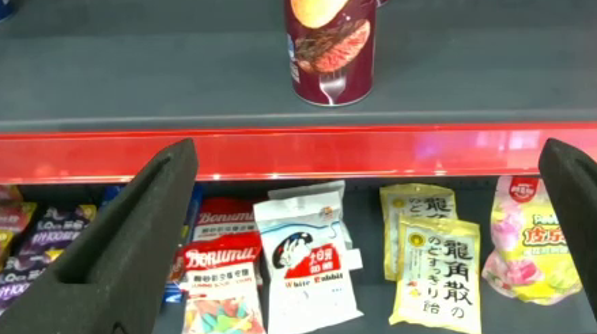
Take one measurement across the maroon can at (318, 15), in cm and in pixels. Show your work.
True size ≈ 5.9 cm
Endpoints: (286, 15), (374, 15)
Size in pixels = 374 − 286 = 88 px
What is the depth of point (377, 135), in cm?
32.5
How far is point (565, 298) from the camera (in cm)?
68.1
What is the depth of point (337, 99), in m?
0.34
